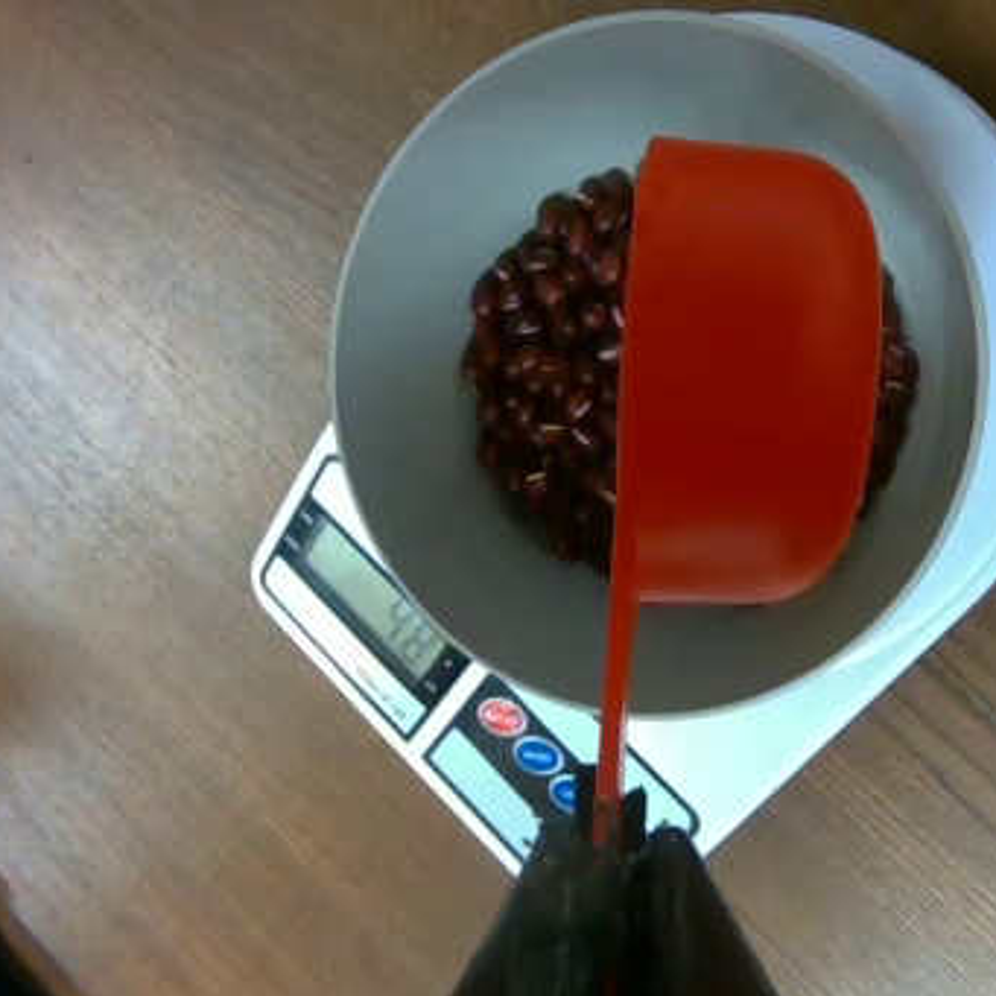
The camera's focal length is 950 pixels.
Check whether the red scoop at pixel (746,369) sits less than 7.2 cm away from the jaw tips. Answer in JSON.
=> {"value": true}
